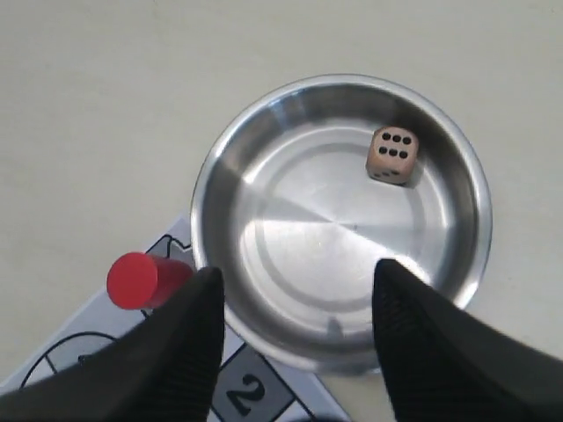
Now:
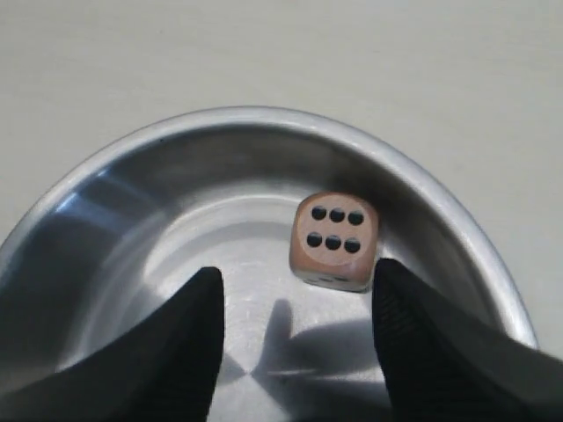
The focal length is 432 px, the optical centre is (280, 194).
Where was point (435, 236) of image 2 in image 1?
[448, 151]
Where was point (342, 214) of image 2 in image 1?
[399, 137]
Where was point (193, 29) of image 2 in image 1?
[307, 16]
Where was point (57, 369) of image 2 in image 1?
[232, 211]
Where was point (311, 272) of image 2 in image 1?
[379, 167]
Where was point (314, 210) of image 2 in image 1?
[384, 134]
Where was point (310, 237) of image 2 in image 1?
[380, 149]
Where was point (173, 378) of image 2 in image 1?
on the gripper
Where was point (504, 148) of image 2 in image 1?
[499, 110]
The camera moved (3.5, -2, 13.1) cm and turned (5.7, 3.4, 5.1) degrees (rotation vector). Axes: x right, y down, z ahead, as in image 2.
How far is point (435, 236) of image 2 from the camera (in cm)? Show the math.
Same point in image 1: (448, 151)
Lens distortion: small
With the camera's turn undone = (448, 151) rotated by (-5.7, -3.4, -5.1) degrees = (416, 181)
Parallax in y = 181 - 236 = -55 px
Pixels from centre = 181 - 194 = -13 px
Depth = (focal length · move down - pixels from centre · move ahead) / parallax = (432 · (-2) - (-13) · 13.1) / (-55) = (-864 - (-170.3)) / (-55) = -693.7 / (-55) = 12.6 cm
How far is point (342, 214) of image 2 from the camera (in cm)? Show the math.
Same point in image 1: (399, 137)
Lens distortion: small
With the camera's turn undone = (399, 137) rotated by (-5.7, -3.4, -5.1) degrees = (367, 172)
Parallax in y = 172 - 214 = -42 px
Pixels from centre = 172 - 194 = -22 px
Depth = (focal length · move down - pixels from centre · move ahead) / parallax = (432 · (-2) - (-22) · 13.1) / (-42) = (-864 - (-288.2)) / (-42) = -575.8 / (-42) = 13.7 cm
